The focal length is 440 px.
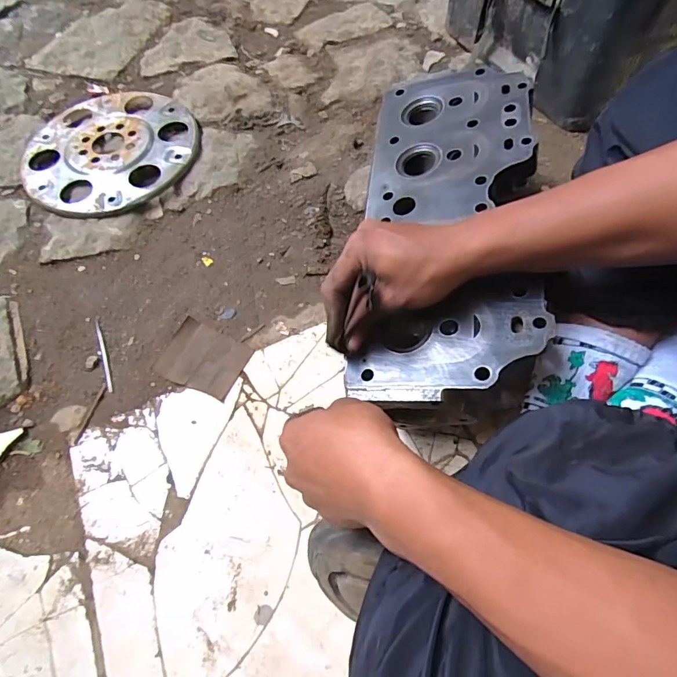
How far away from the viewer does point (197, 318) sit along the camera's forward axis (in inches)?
21.42

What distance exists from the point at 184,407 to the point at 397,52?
2.383 ft

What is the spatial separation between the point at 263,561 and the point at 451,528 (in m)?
0.268

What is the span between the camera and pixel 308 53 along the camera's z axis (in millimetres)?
809

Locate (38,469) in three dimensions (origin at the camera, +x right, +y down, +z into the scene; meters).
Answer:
(-0.318, 0.139, 0.467)

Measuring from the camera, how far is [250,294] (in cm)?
56.6

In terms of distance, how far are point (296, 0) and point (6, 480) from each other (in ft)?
3.193

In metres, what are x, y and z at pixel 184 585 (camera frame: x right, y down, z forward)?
(-0.144, 0.231, 0.412)

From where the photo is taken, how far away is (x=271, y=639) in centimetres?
39.0

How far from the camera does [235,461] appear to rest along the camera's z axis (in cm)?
46.5

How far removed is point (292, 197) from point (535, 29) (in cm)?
46.6

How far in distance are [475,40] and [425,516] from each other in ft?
2.777

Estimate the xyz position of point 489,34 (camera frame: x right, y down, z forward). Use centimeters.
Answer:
(25.7, -51.7, 74.8)

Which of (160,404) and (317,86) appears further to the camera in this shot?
(317,86)

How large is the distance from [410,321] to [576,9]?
20.37 inches

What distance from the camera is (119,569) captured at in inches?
16.48

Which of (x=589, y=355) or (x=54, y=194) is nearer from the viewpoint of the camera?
(x=589, y=355)

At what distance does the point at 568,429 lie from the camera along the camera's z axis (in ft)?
1.073

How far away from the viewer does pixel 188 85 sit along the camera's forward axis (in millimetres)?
746

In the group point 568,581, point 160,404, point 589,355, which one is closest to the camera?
point 568,581

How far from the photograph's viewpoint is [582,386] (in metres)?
0.404

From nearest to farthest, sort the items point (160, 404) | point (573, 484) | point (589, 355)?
point (573, 484) < point (589, 355) < point (160, 404)

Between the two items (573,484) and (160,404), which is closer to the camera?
(573,484)
